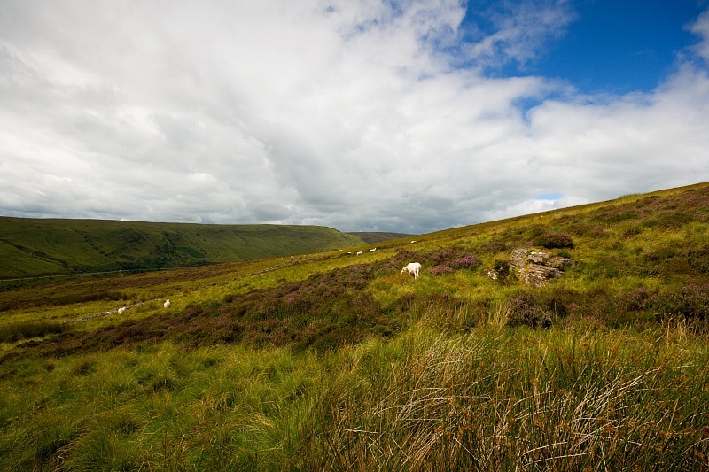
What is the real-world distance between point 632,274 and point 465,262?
6.58 metres

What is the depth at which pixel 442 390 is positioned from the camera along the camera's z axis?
324 cm

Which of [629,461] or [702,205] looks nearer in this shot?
[629,461]

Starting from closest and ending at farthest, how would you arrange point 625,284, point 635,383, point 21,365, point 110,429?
point 635,383 < point 110,429 < point 625,284 < point 21,365

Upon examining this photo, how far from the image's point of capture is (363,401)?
3.57 meters

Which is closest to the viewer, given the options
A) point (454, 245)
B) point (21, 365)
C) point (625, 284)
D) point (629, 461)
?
point (629, 461)

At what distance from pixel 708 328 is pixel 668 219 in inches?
448

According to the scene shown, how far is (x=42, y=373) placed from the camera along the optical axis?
1027 cm

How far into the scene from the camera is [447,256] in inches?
696

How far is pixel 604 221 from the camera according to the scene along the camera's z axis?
16.0 m

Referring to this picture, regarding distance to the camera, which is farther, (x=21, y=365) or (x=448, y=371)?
(x=21, y=365)

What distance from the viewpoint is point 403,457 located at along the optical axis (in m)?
2.65

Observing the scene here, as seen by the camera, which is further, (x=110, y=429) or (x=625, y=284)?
(x=625, y=284)

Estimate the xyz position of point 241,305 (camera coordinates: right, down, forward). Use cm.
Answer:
(-694, 430, 1634)

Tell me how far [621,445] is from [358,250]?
200 ft

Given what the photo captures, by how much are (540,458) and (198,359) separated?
30.8 ft

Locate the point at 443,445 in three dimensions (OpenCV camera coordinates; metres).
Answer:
(0.82, 1.93, 2.45)

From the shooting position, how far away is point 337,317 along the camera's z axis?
11.0m

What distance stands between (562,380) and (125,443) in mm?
6477

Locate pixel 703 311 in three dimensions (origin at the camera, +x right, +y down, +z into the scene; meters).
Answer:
(7.95, 1.72, 6.06)

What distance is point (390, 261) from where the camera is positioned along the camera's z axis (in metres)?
20.2

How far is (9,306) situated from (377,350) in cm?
7651

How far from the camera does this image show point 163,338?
496 inches
